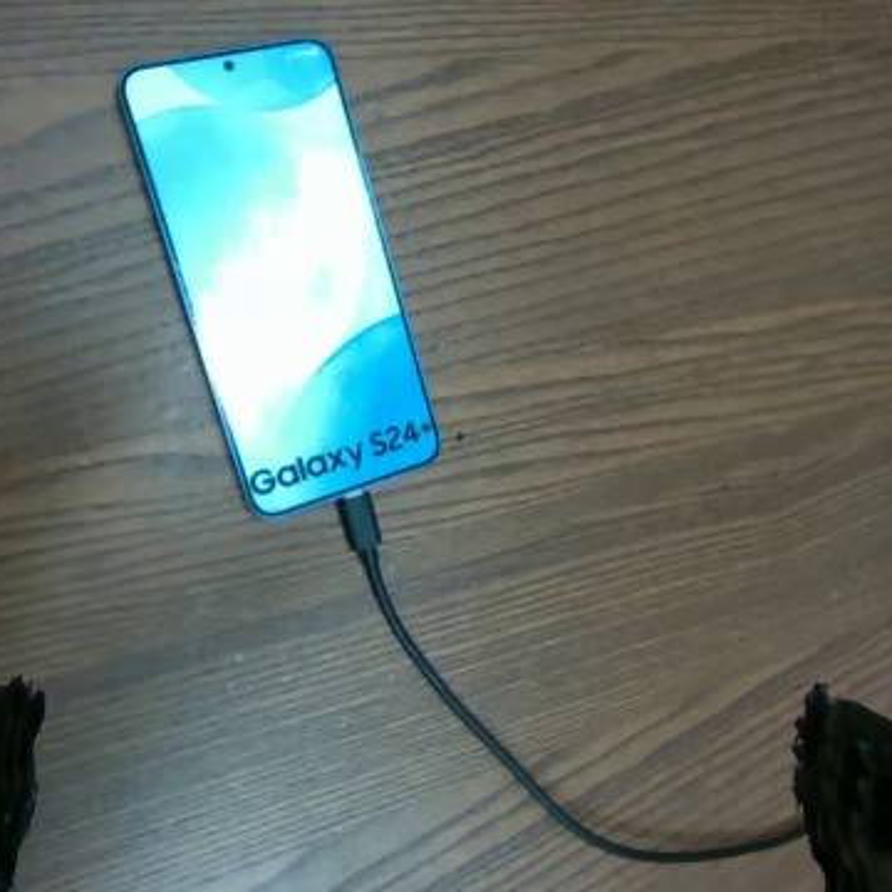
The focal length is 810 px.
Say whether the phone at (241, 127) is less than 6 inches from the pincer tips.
no
